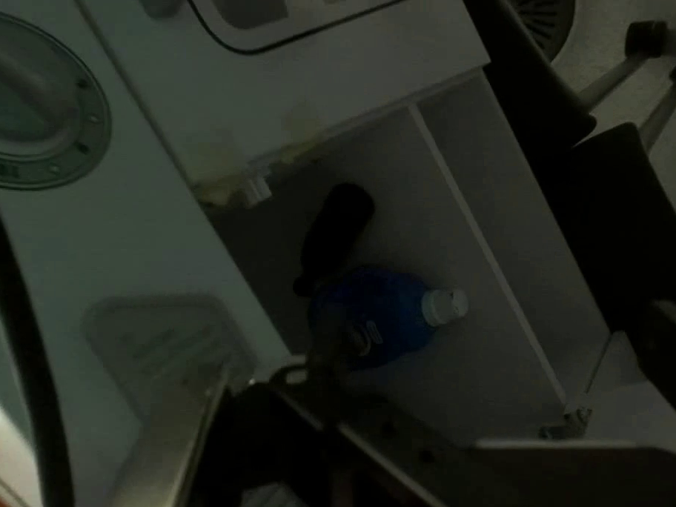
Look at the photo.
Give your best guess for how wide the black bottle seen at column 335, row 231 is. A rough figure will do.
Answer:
0.04 metres.
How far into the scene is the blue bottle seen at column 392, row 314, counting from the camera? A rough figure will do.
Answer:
0.39 metres.
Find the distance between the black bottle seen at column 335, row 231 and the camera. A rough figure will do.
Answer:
0.41 metres.
